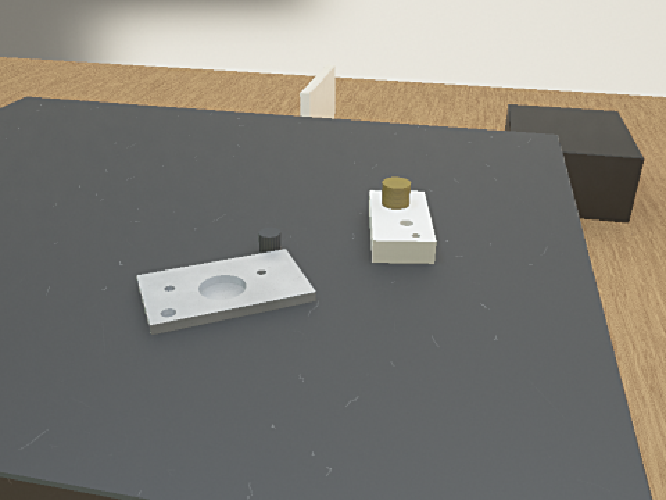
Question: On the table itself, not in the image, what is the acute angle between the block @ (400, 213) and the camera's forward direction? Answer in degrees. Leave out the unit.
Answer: 1

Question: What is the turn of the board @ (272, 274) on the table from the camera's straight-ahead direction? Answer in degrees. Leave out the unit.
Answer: 68

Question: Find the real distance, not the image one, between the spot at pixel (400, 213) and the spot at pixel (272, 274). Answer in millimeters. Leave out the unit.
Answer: 158

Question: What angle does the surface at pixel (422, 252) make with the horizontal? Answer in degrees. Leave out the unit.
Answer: 90

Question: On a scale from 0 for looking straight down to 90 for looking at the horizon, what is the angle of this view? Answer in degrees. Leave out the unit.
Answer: 62

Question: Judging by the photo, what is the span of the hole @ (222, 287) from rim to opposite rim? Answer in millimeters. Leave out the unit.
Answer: 41

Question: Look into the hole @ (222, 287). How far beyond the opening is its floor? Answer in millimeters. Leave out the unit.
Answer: 8

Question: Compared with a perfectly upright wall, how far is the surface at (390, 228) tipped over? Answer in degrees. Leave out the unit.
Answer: 90

